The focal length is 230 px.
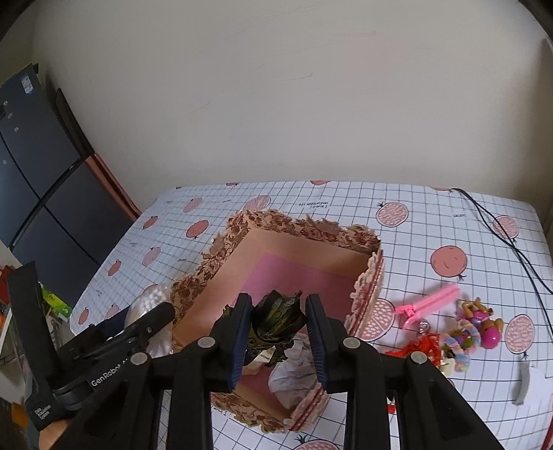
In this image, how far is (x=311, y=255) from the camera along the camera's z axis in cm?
35.1

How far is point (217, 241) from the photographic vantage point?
1.086 feet

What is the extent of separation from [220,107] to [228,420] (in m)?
0.696

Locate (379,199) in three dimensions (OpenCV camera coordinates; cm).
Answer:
(21.3, -5.5, 43.7)

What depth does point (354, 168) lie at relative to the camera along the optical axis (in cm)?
51.8

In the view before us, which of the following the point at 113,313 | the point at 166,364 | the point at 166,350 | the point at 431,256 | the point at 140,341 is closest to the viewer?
the point at 166,364

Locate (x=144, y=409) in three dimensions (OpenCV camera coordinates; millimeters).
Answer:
(-40, 54, 42)

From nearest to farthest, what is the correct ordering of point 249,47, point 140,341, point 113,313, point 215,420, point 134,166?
1. point 140,341
2. point 215,420
3. point 249,47
4. point 113,313
5. point 134,166

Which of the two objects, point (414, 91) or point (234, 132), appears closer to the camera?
point (414, 91)

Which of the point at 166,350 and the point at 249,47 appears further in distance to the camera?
the point at 249,47

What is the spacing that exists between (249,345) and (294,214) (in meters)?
0.393

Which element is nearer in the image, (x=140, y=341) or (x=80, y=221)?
(x=140, y=341)

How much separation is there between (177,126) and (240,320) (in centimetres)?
78.4

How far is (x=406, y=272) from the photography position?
1.010 feet

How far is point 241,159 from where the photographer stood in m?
0.669

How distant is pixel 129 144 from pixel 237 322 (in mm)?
1185

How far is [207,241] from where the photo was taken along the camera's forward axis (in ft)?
1.746

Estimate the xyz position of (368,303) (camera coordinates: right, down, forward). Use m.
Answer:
(0.104, 0.087, 0.228)

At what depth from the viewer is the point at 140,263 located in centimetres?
57.9

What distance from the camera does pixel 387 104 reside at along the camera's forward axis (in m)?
0.367

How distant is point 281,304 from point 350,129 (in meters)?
0.454

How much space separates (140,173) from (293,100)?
3.372 feet

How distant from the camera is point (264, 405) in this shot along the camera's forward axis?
0.188m
